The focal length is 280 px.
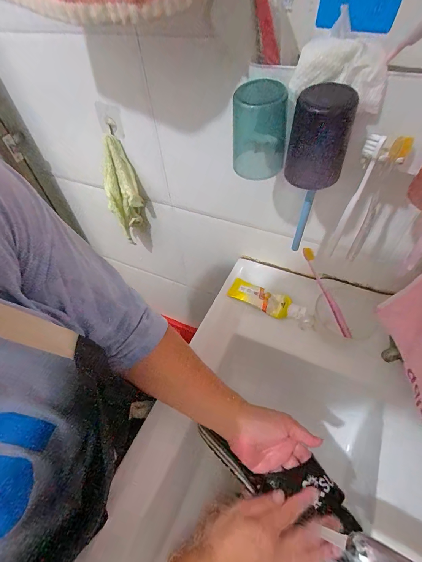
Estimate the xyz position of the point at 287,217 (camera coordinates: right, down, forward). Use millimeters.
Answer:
(142, -118, 511)

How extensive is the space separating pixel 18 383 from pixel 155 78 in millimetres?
472

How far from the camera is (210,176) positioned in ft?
1.735

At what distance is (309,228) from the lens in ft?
1.665

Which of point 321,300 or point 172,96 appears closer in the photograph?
point 172,96

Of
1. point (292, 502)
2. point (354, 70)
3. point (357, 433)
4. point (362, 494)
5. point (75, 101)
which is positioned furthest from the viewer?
point (75, 101)

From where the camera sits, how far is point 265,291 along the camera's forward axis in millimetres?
587

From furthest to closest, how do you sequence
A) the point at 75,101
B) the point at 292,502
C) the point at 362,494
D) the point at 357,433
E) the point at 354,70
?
the point at 75,101 → the point at 357,433 → the point at 362,494 → the point at 292,502 → the point at 354,70

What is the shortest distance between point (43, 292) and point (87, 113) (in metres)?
0.490

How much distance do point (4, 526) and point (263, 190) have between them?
1.630 feet

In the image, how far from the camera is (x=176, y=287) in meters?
0.898

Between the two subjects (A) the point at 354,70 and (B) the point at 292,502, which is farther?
(B) the point at 292,502

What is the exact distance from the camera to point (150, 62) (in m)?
0.433

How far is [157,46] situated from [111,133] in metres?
0.200

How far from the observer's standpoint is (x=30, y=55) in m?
0.526

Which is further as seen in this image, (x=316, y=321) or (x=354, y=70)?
(x=316, y=321)

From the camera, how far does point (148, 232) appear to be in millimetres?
723

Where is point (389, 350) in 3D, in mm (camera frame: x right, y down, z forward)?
(291, 113, 451)

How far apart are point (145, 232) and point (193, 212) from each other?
16.9 cm

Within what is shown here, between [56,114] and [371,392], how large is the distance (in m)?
0.839

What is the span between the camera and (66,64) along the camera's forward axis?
50.6cm

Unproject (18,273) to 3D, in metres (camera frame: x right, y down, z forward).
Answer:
(-0.148, -0.005, 0.213)

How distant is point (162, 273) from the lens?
34.86 inches
